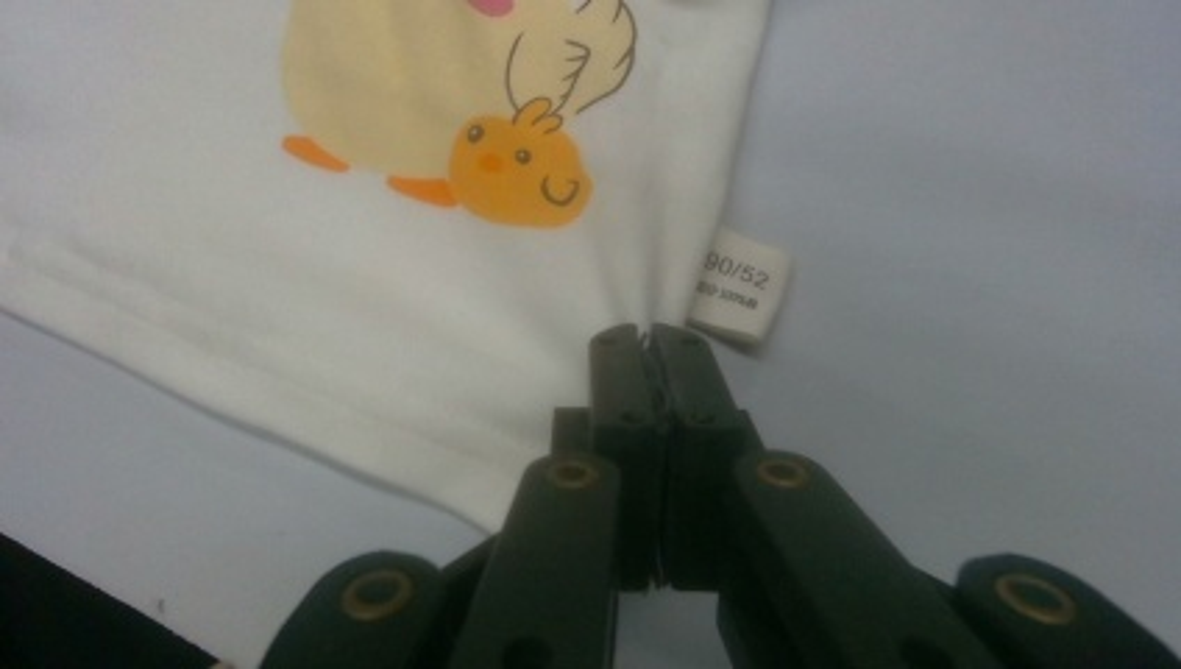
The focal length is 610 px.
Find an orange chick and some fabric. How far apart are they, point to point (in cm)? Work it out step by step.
Orange chick: at (516, 171), depth ≈ 14.2 cm
Fabric: at (346, 335), depth ≈ 12.7 cm
Offset in the image plane ≈ 5.1 cm
Depth offset = 14.2 - 12.7 = 1.5 cm
Total distance = sqrt(offset in the image plane^2 + depth offset^2) = sqrt(5.1^2 + 1.5^2) = 5.3 cm
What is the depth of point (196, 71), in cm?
16.5
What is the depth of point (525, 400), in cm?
11.4
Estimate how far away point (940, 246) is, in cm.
14.4
